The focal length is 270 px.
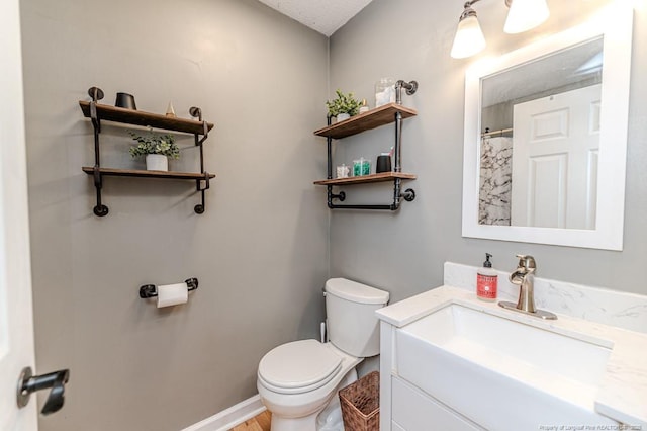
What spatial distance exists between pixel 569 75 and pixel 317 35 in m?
1.53

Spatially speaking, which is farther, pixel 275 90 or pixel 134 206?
pixel 275 90

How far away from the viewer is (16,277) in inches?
19.4

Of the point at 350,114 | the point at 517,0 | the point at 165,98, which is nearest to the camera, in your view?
the point at 517,0

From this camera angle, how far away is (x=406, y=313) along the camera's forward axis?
100 centimetres

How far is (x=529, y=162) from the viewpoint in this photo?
103 cm

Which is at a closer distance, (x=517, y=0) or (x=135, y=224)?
(x=517, y=0)

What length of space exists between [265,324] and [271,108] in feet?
4.47

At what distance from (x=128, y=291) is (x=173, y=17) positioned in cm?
137

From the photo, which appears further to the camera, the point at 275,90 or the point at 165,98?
the point at 275,90

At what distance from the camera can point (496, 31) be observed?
1108mm

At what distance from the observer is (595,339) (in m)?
0.80

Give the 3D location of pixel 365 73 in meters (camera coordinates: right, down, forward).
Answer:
(0.26, -0.89, 1.68)

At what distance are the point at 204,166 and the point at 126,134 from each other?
0.36 m

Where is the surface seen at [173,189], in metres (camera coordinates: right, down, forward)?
(-0.77, -0.13, 1.38)

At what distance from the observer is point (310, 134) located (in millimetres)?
1861

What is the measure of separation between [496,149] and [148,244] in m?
1.65

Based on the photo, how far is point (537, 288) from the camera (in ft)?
3.30

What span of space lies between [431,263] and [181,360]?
1392 mm

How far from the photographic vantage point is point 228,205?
1545mm

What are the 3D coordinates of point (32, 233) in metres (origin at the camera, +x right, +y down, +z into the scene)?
(-1.15, 0.07, 1.06)

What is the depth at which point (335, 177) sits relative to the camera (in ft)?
6.42

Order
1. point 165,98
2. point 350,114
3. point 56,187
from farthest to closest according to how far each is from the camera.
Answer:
point 350,114 > point 165,98 > point 56,187
